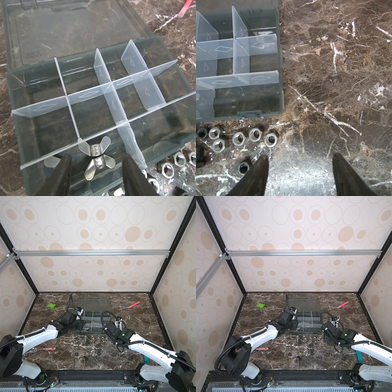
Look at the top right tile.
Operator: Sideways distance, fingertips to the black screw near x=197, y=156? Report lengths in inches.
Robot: Left 7.4 in.
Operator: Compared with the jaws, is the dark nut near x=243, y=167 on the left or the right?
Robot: Left.
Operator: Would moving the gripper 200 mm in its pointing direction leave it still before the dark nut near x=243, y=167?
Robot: No.
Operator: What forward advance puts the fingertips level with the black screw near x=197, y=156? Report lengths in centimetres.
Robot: Roughly 7.5 cm.
